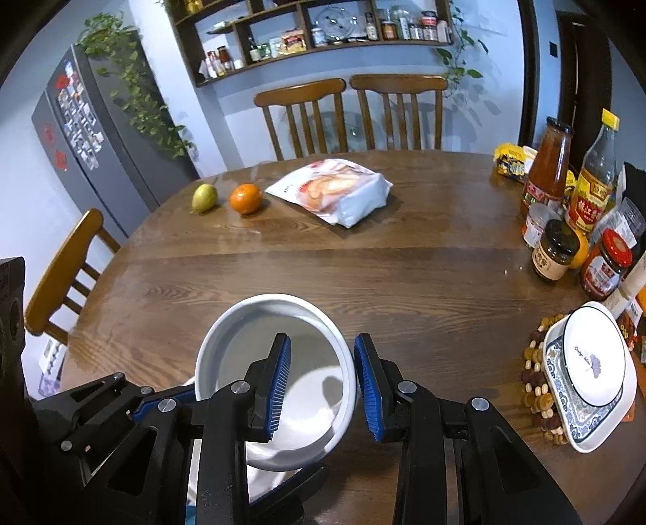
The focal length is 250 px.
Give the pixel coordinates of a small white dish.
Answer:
(594, 360)

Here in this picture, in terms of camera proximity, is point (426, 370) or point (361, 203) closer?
point (426, 370)

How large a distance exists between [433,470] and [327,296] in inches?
10.04

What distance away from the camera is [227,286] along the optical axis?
0.339 meters

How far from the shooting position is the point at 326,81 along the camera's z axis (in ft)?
2.711

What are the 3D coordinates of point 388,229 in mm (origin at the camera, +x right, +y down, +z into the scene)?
(97, -68, 348)

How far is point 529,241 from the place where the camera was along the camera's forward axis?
26.2 cm

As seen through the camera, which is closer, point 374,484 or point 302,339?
point 302,339

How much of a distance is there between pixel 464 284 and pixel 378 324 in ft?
0.388

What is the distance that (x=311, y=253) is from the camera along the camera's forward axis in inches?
13.65

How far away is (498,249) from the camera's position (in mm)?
284

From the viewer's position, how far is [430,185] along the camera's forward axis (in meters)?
0.398

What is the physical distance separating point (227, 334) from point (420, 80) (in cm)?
114.9

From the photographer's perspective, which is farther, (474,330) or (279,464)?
(474,330)

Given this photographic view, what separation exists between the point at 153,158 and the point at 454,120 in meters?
1.620

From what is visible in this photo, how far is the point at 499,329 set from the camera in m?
0.219

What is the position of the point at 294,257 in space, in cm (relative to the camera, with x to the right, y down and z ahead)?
(-3.7, -2.5, 34.8)

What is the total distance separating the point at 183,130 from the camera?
1.093 m

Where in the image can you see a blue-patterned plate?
(582, 420)
